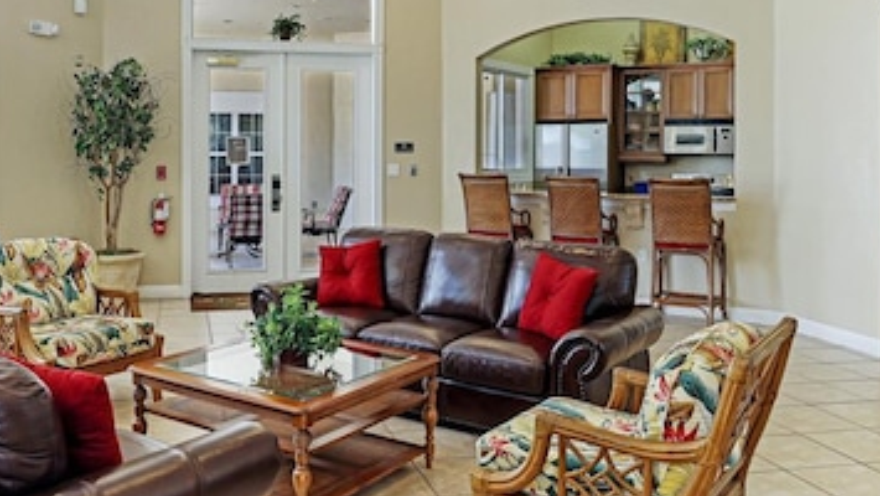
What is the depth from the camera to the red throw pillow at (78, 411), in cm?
207.4
